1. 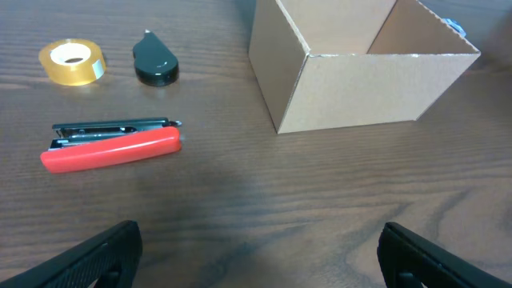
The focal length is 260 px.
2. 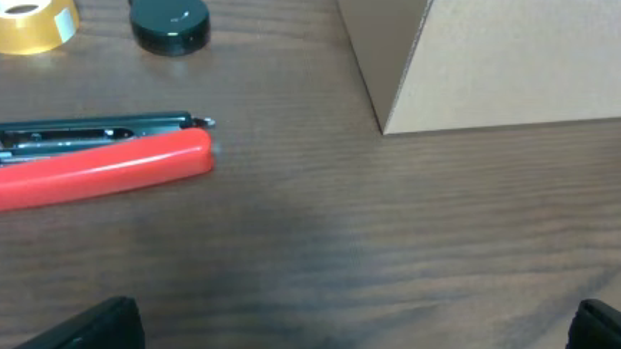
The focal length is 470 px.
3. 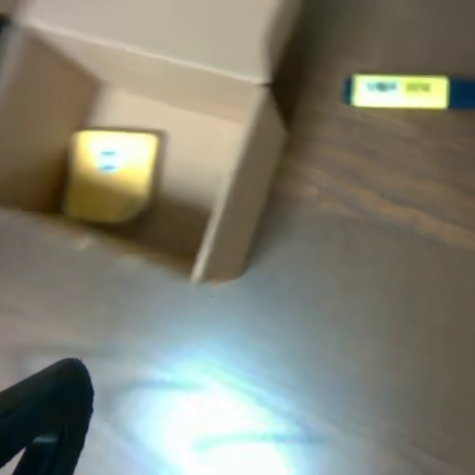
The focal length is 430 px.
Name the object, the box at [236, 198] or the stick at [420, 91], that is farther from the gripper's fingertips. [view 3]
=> stick
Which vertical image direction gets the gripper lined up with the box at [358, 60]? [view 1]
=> up
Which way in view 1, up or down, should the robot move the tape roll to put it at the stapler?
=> down
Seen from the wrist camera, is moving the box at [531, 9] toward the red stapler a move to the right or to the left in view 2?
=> left
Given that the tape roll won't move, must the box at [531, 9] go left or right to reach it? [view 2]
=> left
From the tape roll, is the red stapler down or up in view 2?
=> down
